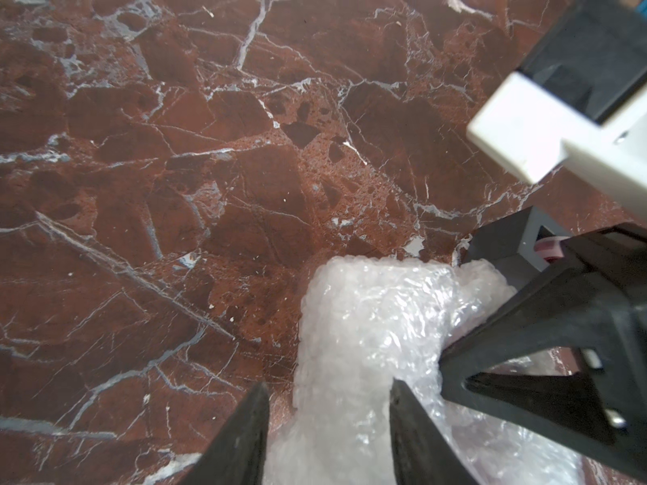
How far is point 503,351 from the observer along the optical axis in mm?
108

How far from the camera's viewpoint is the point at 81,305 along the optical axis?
164 mm

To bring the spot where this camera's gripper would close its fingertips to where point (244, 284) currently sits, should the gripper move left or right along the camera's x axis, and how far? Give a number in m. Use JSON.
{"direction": "left", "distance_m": 0.056}

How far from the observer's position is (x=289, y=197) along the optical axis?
0.694 feet

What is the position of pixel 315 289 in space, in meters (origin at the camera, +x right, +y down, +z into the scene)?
(-0.004, 0.020, 0.122)

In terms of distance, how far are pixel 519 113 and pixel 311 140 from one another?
0.164 metres

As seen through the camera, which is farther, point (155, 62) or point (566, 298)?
point (155, 62)

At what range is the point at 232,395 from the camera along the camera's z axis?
17.1cm

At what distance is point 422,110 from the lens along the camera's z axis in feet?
0.872

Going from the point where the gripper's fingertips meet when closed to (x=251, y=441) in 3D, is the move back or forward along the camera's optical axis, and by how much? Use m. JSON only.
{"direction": "back", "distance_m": 0.019}

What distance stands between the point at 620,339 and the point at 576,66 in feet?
0.257

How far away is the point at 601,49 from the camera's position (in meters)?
0.075

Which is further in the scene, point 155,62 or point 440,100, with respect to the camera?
point 440,100

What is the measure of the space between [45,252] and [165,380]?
0.102 m

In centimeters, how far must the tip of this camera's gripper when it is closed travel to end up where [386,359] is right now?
2.6

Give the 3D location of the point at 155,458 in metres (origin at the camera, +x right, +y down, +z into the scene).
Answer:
(-0.095, 0.115, 0.155)

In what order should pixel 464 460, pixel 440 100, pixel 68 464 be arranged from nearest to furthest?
pixel 464 460 → pixel 68 464 → pixel 440 100

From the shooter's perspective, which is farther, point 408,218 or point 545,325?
point 408,218

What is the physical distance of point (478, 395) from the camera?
118 mm

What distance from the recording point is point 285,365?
0.182 m

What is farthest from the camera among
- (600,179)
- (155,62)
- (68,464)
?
(155,62)

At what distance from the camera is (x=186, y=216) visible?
0.190 meters

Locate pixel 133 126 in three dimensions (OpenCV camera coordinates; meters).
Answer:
(-0.135, -0.077, 0.196)

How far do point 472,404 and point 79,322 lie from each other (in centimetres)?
21.5

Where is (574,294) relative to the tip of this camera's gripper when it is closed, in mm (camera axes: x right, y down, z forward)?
(88, -33, 0)

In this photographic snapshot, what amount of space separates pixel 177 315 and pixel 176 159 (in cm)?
10.3
